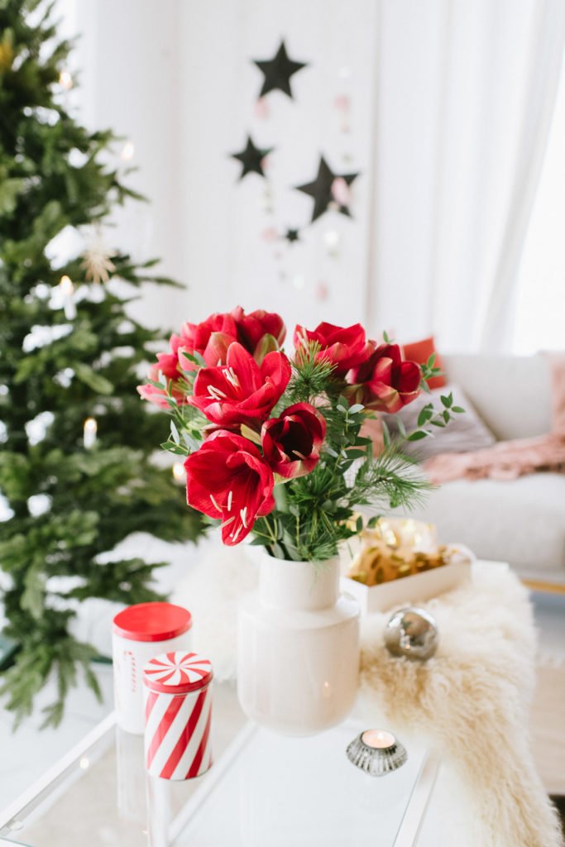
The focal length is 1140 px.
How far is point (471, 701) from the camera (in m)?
1.564
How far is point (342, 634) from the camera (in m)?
1.426
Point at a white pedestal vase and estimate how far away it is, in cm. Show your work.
Pixel: (298, 647)
Opposite edges: (296, 734), (298, 562)
Size in the image = √((298 - 296)² + (734 - 562)²) = 172 px
Actual size ≈ 21.5 cm
Distance = focal length × actual size / size in the image = 1140 × 21.5 / 172 = 142.5 cm
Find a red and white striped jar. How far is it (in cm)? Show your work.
Pixel: (177, 715)
Opposite edges: (177, 777), (179, 650)
Size in the image = √((179 - 177)² + (777 - 650)²) = 127 px
Actual size ≈ 15.1 cm
Distance = focal length × actual size / size in the image = 1140 × 15.1 / 127 = 135.5 cm
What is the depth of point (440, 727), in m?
1.528
